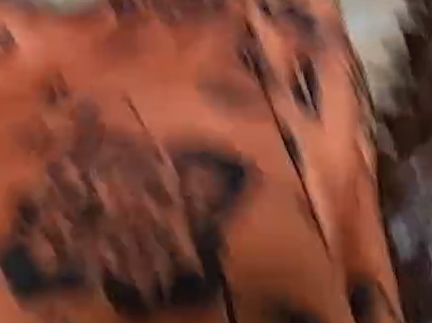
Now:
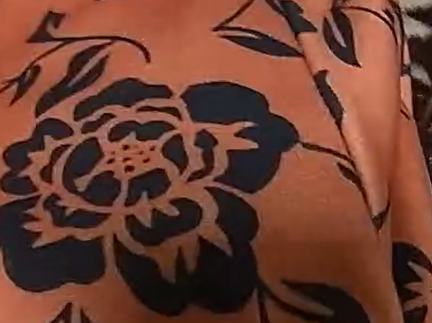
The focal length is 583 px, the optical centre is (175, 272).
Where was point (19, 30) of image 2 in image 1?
[18, 80]
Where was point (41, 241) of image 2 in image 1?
moved
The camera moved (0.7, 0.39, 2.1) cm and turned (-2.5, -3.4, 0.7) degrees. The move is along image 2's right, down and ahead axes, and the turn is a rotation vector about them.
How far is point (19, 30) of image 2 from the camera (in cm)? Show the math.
Same point in image 1: (18, 80)
Lens distortion: too large to triangulate
Depth ≈ 19.8 cm
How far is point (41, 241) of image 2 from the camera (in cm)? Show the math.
Same point in image 1: it moved, so can't triangulate
Depth ≈ 13.3 cm
